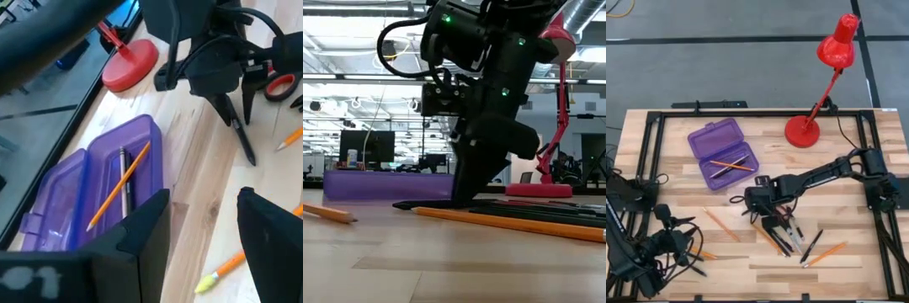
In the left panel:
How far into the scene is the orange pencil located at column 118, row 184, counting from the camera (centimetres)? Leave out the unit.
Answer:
42.5
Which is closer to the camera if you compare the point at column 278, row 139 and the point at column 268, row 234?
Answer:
point at column 268, row 234
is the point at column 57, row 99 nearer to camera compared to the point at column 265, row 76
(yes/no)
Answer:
no
